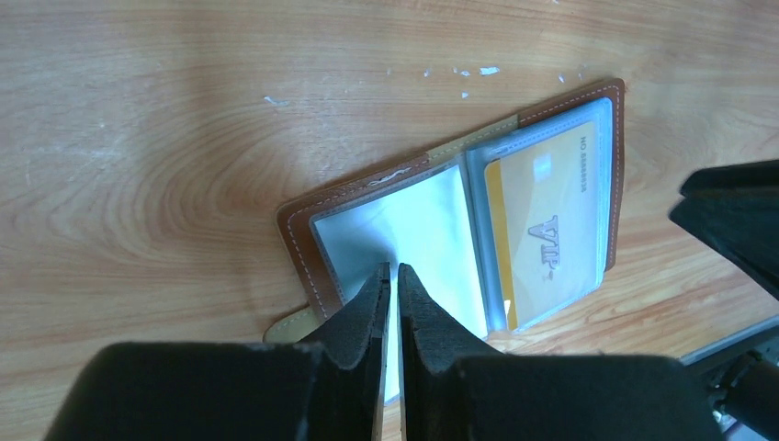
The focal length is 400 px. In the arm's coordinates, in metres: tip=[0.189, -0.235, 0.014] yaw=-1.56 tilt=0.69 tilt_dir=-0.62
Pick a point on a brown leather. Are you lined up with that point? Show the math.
Brown leather: pixel (320, 201)
Where the gripper would land if lowered vertically: (383, 261)
Error right in the picture ~ -0.025 m
Error up in the picture ~ 0.028 m
Picture right, in the arm's axes = (cos(yaw), sin(yaw)) = (cos(-1.56), sin(-1.56)) = (0.011, -1.000)
Picture up, in the arm's axes = (-sin(yaw), cos(yaw)) = (1.000, 0.011)
Move = error right * picture right + error up * picture up = -0.025 * (0.011, -1.000) + 0.028 * (1.000, 0.011) = (0.028, 0.025) m
Goal = tip + move = (0.189, -0.235) + (0.028, 0.025) = (0.217, -0.210) m
Length of the move = sqrt(0.028**2 + 0.025**2) = 0.038 m
Lined up (within 0.02 m)? 0.038 >= 0.02, so no
